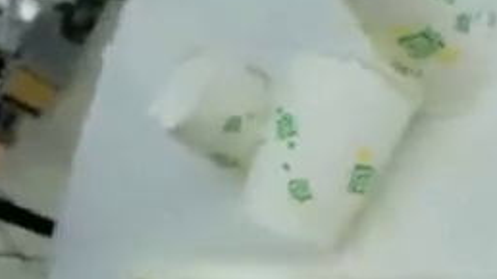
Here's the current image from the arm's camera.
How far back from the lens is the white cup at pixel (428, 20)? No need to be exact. approximately 0.14m
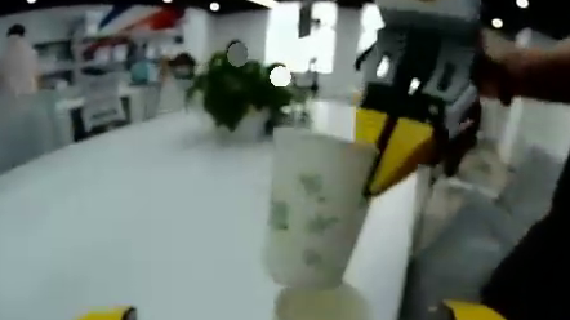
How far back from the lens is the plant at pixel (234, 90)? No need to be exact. approximately 0.75m
